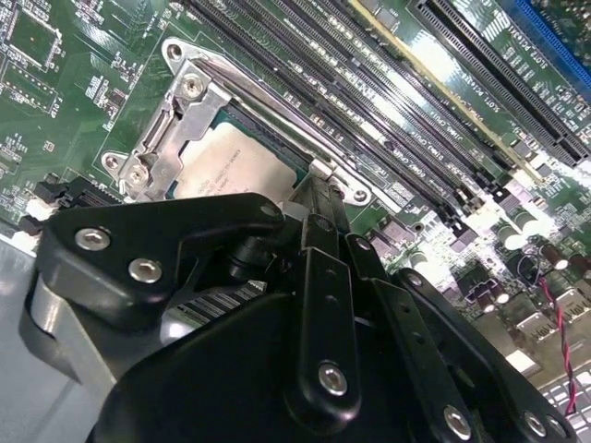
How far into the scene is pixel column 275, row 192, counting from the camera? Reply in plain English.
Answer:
Pixel column 275, row 192 sits about 15.8 centimeters away.
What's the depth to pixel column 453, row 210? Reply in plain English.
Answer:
Depth: 15.6 centimeters.
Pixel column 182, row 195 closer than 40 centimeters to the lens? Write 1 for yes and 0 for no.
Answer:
1
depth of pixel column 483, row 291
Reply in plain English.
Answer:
Somewhere near 17.3 centimeters.
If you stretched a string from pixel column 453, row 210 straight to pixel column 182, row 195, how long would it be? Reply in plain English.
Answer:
roughly 11.7 centimeters
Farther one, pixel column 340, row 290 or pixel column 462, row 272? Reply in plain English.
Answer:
The farther one is pixel column 462, row 272.
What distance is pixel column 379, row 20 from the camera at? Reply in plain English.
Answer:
It's 13.0 centimeters away.
